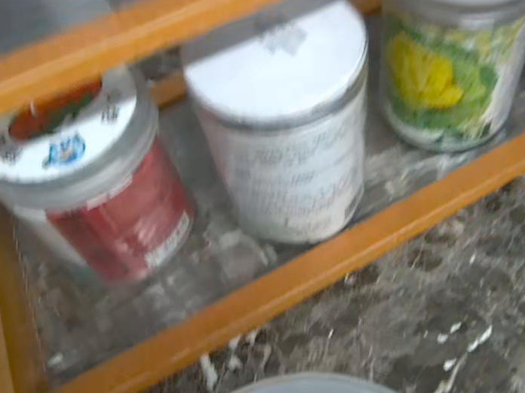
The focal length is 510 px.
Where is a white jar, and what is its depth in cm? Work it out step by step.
Location: (277, 68)
Opposite edges: (212, 153), (365, 96)
Apparent size = √((365 - 212)² + (153 - 96)²) = 163 px
Real size ≈ 7.4 cm
Distance from the camera = focal length × real size / apparent size = 510 × 7.4 / 163 = 23.2 cm
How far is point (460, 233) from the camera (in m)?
0.30
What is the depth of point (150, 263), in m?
0.28
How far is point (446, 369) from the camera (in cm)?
25.7
